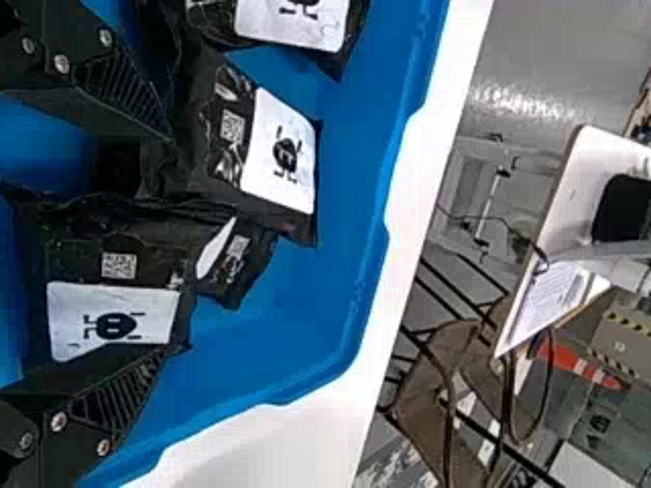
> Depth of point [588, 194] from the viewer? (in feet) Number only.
3.8
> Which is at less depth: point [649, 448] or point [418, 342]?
point [418, 342]
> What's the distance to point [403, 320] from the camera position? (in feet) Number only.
7.6
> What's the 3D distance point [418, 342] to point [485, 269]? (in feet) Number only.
4.3
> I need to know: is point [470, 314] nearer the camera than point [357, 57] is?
Nope
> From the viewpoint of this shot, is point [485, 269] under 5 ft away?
Nope
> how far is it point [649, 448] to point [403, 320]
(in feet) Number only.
30.8
